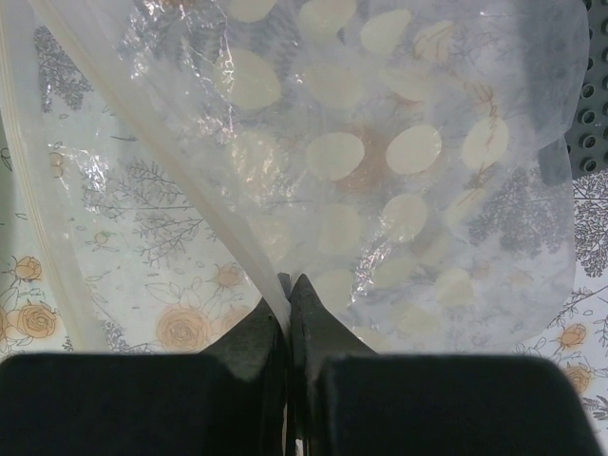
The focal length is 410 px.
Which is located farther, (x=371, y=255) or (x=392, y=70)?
(x=371, y=255)

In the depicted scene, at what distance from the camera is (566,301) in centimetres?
30.5

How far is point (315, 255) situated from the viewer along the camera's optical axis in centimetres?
29.3

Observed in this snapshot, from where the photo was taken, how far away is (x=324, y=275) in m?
0.295

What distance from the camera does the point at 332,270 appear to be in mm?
294

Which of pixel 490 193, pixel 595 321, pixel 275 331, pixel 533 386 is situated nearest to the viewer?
pixel 533 386

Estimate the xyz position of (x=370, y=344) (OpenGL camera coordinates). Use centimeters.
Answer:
(5.0, -8.7, -30.5)

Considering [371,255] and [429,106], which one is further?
[371,255]

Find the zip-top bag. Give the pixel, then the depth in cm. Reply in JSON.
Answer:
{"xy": [381, 142], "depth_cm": 27.5}

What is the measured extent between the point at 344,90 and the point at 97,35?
0.155 m

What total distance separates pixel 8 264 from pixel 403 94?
0.959 feet

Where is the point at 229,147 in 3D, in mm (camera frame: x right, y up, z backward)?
(-49, 53, -271)

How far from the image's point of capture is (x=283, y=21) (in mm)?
252

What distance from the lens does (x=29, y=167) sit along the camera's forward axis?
26.0cm

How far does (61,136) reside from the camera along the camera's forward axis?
10.26 inches

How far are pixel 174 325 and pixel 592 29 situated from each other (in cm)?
32.4

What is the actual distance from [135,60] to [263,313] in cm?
21.3

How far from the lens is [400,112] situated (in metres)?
0.270
